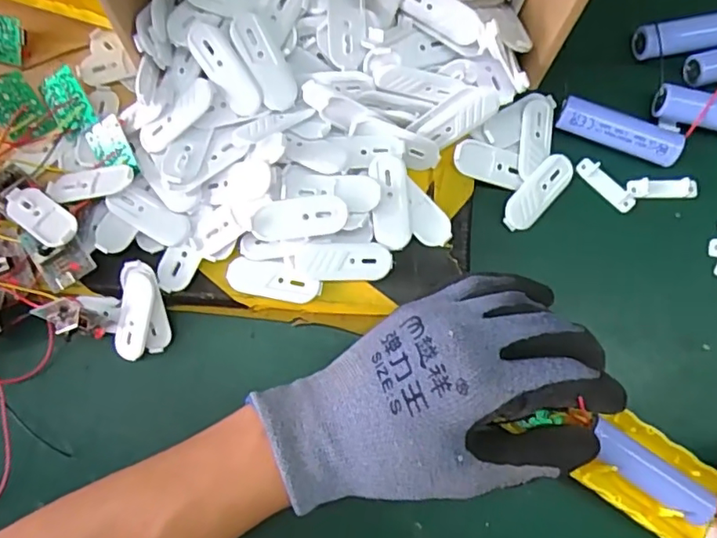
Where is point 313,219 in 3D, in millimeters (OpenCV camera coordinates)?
(-23, -25, 288)

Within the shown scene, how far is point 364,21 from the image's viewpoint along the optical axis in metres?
0.286

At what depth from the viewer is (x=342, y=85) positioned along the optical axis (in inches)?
11.73

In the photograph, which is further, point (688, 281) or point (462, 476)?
point (688, 281)

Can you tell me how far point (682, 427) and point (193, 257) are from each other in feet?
0.891

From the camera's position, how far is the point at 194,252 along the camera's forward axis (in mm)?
300

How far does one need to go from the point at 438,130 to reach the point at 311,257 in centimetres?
9.4

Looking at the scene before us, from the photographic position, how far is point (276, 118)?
293 mm

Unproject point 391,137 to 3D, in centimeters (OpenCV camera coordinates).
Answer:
(1.7, -6.8, 30.0)

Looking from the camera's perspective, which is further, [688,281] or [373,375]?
[688,281]

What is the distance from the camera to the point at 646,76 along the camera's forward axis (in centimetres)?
33.8

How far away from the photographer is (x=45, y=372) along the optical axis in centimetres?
30.6

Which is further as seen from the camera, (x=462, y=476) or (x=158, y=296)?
(x=158, y=296)

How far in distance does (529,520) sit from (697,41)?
0.274 meters

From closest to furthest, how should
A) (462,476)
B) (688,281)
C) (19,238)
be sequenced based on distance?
(462,476) → (19,238) → (688,281)

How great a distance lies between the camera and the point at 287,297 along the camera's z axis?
0.985 ft

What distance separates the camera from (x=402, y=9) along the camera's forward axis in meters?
0.291

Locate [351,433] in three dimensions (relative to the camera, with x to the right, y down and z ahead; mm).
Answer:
(-3, 71, 250)

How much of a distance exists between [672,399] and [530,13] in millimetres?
213

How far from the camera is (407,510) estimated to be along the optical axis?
0.297m

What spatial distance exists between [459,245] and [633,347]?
10.9 centimetres

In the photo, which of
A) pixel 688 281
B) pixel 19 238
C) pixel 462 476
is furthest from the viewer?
pixel 688 281

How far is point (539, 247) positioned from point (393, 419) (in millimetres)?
139
